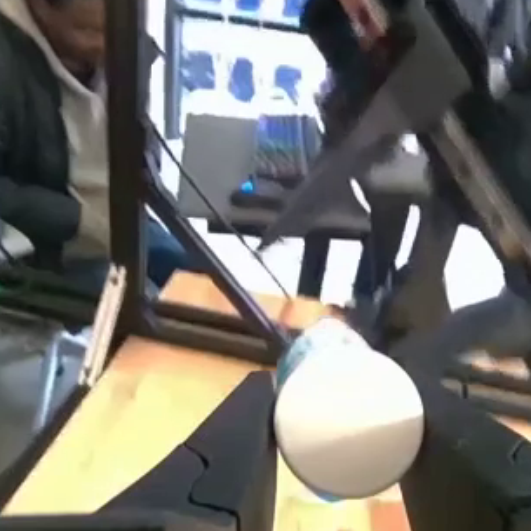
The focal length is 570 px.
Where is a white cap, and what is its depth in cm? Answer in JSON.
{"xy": [349, 415], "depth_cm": 8.1}
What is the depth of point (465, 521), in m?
0.070
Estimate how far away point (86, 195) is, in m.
1.325
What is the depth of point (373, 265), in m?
1.098
